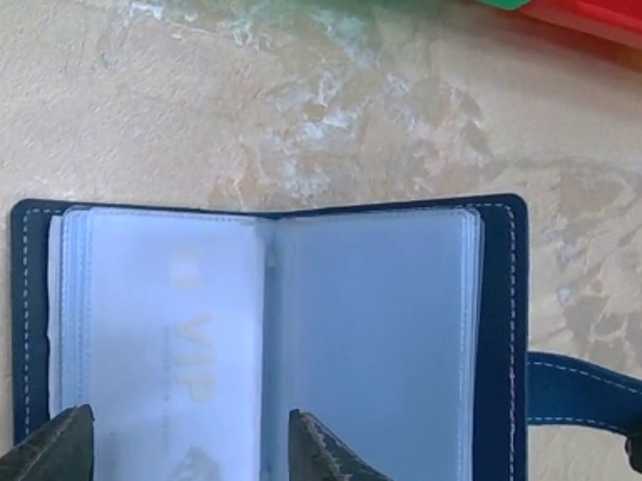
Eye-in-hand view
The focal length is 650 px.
(1) Estimate the distance between the fingertips and the card near <179, 376>. Reply in plain English.
Solution: Close to 1.6 inches.
